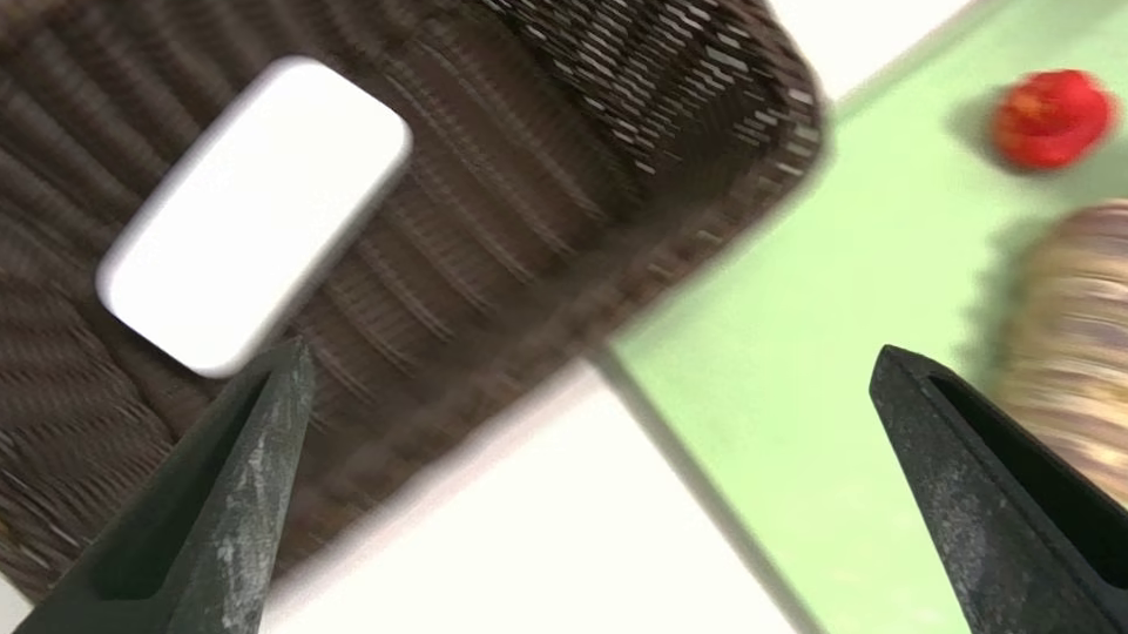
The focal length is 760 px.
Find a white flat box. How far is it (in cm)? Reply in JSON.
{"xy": [251, 214], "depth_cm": 29.8}
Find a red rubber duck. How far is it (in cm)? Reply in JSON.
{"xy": [1049, 115], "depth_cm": 33.2}
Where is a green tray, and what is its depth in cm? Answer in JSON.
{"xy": [839, 294], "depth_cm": 34.9}
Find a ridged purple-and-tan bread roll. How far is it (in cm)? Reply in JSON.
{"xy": [1098, 331], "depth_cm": 31.0}
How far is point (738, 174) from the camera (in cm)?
26.1
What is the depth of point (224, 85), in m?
0.303
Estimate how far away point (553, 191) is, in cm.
34.2
